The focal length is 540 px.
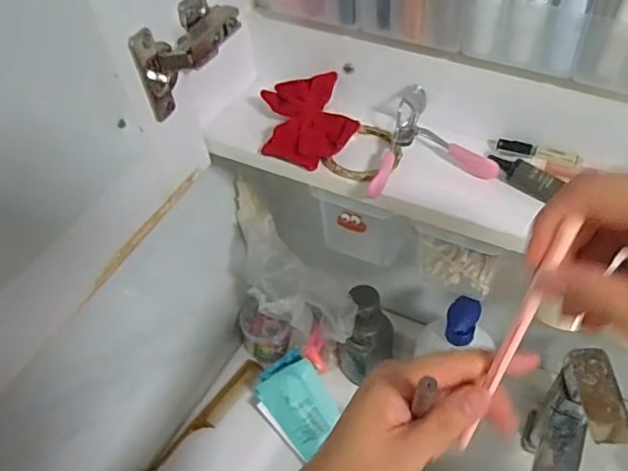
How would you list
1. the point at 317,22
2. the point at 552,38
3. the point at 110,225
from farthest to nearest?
the point at 317,22
the point at 110,225
the point at 552,38

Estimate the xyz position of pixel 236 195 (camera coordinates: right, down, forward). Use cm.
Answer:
(-8.1, -3.9, 60.9)

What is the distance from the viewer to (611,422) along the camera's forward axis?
45.2 cm

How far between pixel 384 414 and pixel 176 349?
40.1cm

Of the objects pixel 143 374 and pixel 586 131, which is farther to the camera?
pixel 143 374

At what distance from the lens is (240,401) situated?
26.80 inches

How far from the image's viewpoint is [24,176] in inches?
12.94

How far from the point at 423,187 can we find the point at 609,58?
0.148 metres

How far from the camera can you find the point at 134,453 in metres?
0.609

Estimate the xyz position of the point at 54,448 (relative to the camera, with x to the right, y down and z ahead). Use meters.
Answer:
(-0.222, 0.187, 0.477)

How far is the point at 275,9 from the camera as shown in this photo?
446 mm

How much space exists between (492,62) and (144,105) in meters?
0.245

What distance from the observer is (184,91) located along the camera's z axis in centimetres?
42.9

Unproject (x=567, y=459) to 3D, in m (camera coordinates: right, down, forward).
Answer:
(0.251, 0.223, 0.492)

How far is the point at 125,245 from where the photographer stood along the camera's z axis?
415 mm

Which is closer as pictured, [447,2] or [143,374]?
[447,2]

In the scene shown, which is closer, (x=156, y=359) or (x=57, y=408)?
(x=57, y=408)

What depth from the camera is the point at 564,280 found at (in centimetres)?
20.5

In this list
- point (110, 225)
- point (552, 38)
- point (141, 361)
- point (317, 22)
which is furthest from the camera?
point (141, 361)

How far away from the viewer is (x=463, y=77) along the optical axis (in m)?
0.478

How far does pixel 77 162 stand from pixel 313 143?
16.2cm

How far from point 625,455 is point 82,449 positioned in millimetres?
590

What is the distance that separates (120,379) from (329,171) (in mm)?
299
